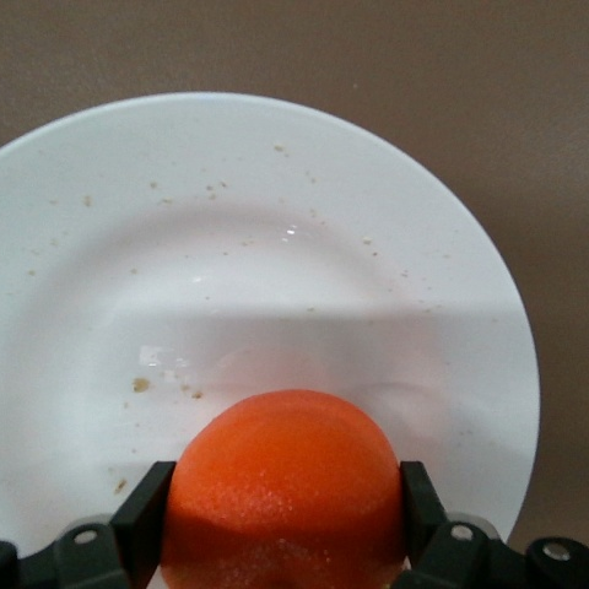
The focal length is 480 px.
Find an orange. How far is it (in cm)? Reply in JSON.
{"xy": [285, 497], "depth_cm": 11.5}
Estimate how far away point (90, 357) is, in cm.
17.2
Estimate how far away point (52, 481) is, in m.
0.174
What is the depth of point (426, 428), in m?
0.183
